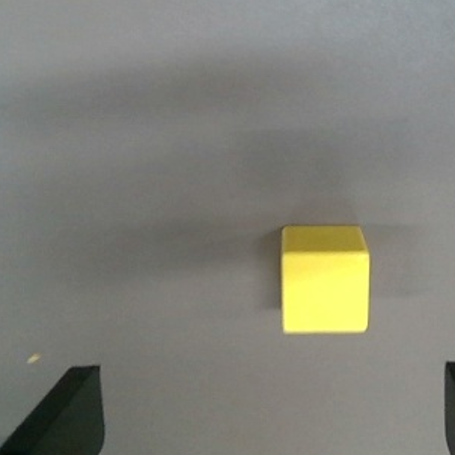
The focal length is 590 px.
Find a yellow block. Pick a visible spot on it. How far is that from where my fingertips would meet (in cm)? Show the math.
Where the fingertips would meet: pixel (274, 374), depth ≈ 16.4 cm
Yellow block: pixel (324, 256), depth ≈ 32.5 cm
Forward = object depth - fingertip depth = 32.5 - 16.4 = 16.1 cm
Right of the fingertips ≈ 1.7 cm
Down from the fingertips ≈ -0.7 cm
Distance = √(forward² + right² + down²) = √(16.1² + 1.7² + (-0.7)²) = 16.2 cm
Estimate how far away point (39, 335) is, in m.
0.38
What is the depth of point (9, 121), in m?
0.35
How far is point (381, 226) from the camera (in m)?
0.37
